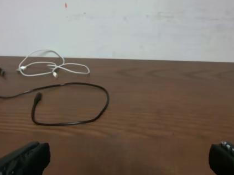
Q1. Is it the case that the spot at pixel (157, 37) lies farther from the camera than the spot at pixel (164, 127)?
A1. Yep.

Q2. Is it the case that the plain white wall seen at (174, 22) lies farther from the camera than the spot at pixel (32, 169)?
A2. Yep.

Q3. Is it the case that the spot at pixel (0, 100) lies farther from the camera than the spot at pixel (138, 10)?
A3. Nope.

